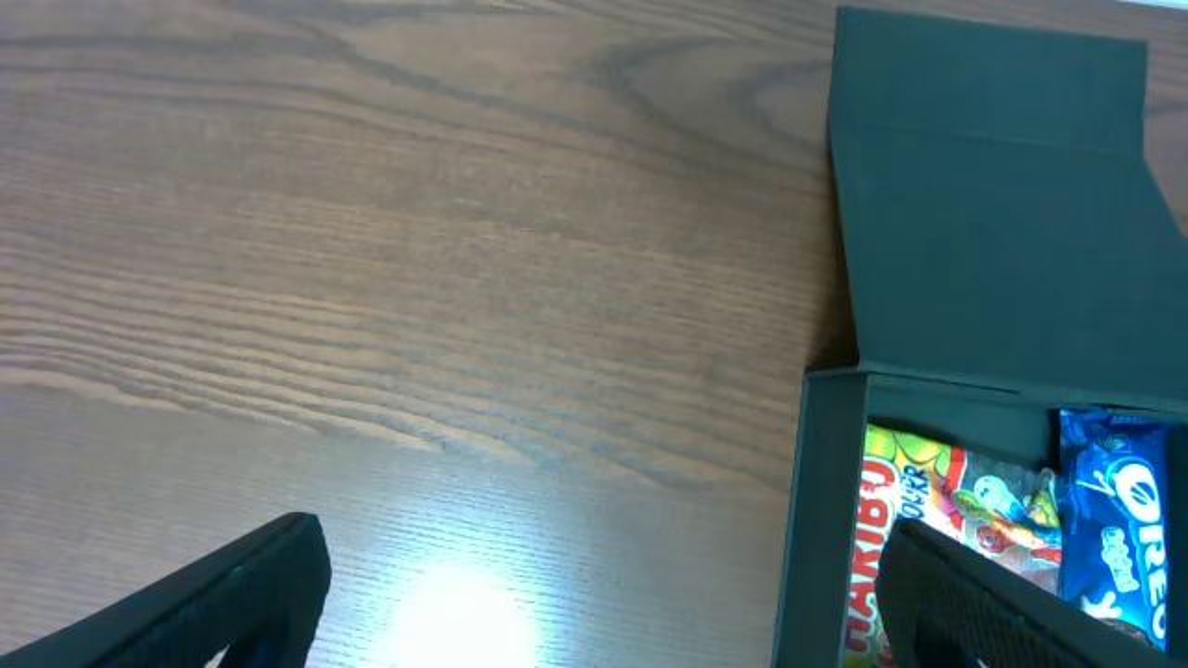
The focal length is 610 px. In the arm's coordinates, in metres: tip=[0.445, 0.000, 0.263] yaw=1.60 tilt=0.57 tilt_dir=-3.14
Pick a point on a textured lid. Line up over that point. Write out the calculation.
Textured lid: at (1016, 249)
Going straight down, the gripper lands at: (588, 443)
Offset right in the image ~ 0.236 m
Offset up in the image ~ 0.110 m
Image right, in the arm's axes = (cos(yaw), sin(yaw)) = (cos(1.60), sin(1.60)) = (-0.029, 1.000)
Image up, in the arm's axes = (-sin(yaw), cos(yaw)) = (-1.000, -0.029)
Move = offset right * image right + offset up * image up = 0.236 * (-0.029, 1.000) + 0.110 * (-1.000, -0.029) = (-0.117, 0.233) m
Goal = tip + move = (0.445, 0.000) + (-0.117, 0.233) = (0.328, 0.233) m
Length of the move = sqrt((-0.117)**2 + 0.233**2) = 0.261 m
Lined up before moving (within 0.02 m)? 0.261 >= 0.02, so no
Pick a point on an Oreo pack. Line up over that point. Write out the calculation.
Oreo pack: at (1110, 492)
Going straight down, the gripper lands at: (588, 443)
Offset right in the image ~ 0.280 m
Offset up in the image ~ -0.022 m
Image right, in the arm's axes = (cos(yaw), sin(yaw)) = (cos(1.60), sin(1.60)) = (-0.029, 1.000)
Image up, in the arm's axes = (-sin(yaw), cos(yaw)) = (-1.000, -0.029)
Move = offset right * image right + offset up * image up = 0.280 * (-0.029, 1.000) + (-0.022) * (-1.000, -0.029) = (0.014, 0.281) m
Goal = tip + move = (0.445, 0.000) + (0.014, 0.281) = (0.459, 0.281) m
Length of the move = sqrt(0.014**2 + 0.281**2) = 0.281 m
Lined up before moving (within 0.02 m)? 0.281 >= 0.02, so no
